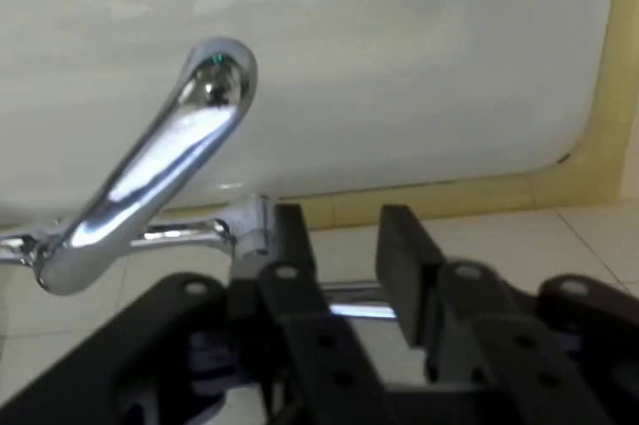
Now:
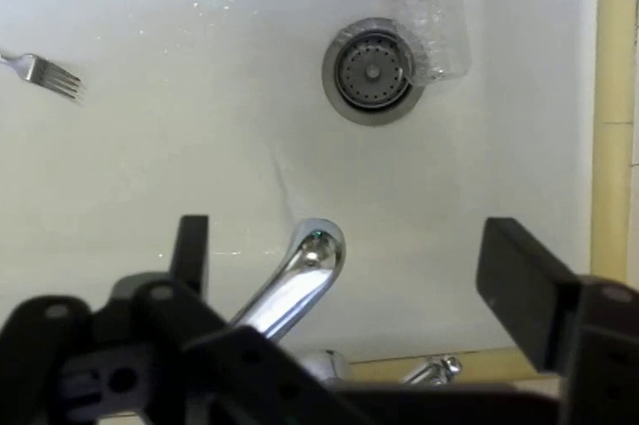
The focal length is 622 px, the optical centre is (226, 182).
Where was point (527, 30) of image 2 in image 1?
out of view
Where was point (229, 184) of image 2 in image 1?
out of view
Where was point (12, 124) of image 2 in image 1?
out of view
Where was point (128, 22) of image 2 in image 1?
out of view
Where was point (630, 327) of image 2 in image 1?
on the gripper
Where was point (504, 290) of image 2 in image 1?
on the gripper
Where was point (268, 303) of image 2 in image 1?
[154, 150]
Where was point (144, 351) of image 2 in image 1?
on the gripper
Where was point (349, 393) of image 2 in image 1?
on the gripper
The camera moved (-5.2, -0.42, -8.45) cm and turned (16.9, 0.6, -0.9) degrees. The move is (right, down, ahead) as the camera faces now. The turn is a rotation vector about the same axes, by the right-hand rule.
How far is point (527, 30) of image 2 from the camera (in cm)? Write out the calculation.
In image 1: out of view, so can't triangulate
Estimated depth ≈ 56.4 cm
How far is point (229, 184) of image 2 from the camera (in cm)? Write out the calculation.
In image 1: out of view, so can't triangulate
Estimated depth ≈ 67.7 cm
